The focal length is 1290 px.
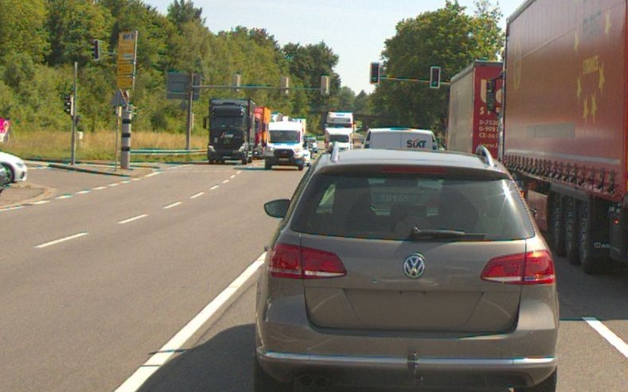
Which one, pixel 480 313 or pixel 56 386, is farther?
pixel 56 386

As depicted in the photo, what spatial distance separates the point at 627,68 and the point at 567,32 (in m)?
4.84

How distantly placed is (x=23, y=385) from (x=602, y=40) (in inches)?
340

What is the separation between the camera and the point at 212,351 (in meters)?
9.36

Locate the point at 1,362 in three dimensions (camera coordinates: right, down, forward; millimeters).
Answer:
(-2162, 1101, 9242)

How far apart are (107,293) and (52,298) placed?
22.1 inches

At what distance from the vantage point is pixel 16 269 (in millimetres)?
16166

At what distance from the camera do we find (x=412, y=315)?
6.60 m

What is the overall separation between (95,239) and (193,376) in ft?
43.0

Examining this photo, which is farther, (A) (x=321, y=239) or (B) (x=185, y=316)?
(B) (x=185, y=316)

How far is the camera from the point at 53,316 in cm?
1159

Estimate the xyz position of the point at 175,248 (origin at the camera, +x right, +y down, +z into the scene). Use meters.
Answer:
(-1.99, 0.72, 18.99)

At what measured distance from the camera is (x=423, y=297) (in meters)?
6.69

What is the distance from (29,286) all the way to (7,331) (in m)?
3.45

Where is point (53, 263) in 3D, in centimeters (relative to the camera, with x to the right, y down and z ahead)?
(-329, 81, 1676)

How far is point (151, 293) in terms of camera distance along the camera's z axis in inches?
523

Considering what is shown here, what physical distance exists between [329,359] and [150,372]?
7.99 feet

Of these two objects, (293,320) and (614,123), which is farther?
(614,123)

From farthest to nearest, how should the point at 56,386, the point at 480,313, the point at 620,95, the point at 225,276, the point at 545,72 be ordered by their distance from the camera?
the point at 545,72 → the point at 225,276 → the point at 620,95 → the point at 56,386 → the point at 480,313

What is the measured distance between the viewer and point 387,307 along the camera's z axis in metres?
6.62

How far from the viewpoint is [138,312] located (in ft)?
38.2

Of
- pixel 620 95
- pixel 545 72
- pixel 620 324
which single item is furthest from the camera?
pixel 545 72

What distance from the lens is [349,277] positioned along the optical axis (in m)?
6.60
